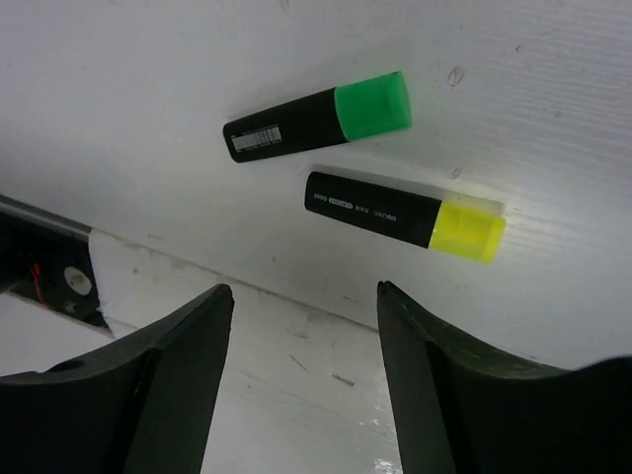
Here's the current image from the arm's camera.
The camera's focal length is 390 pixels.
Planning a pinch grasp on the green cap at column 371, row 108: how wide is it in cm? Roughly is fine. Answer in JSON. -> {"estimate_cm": 3}
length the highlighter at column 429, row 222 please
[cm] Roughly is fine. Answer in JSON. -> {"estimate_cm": 10}
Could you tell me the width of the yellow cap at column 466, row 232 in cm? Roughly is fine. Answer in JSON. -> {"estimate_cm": 3}
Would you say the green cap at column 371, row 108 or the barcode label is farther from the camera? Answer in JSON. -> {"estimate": "barcode label"}
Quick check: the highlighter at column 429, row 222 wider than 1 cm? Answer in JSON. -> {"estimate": true}
